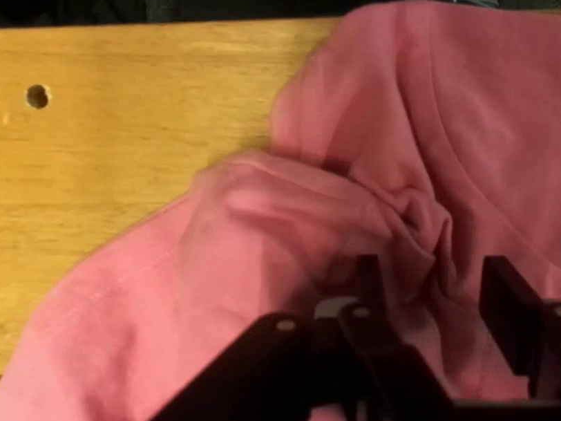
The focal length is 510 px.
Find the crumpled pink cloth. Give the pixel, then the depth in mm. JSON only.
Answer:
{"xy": [517, 119], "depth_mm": 168}

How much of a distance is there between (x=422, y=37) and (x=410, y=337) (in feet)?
0.33

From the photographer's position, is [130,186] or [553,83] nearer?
[553,83]

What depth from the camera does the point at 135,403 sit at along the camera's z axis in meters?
0.21

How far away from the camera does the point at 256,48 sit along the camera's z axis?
19.1cm

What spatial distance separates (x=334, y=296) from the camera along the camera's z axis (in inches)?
6.37

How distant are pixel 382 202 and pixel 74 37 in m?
0.13

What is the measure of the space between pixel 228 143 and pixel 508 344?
12.2 centimetres

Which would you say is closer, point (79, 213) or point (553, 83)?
point (553, 83)

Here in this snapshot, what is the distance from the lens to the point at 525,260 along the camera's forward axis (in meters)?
0.17

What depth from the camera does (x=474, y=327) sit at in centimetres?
17.1

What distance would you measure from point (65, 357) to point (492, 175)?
176mm

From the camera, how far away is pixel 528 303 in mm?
127

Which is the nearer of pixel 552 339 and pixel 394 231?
pixel 552 339

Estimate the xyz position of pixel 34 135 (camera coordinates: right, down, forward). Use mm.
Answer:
(-95, -29, 212)

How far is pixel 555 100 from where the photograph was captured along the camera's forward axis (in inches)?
6.52

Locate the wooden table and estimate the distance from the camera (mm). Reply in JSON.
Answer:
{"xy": [125, 99], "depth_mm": 203}

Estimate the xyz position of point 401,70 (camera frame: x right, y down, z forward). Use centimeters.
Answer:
(4.1, -4.7, 16.9)

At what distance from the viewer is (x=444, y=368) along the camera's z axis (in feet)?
0.56
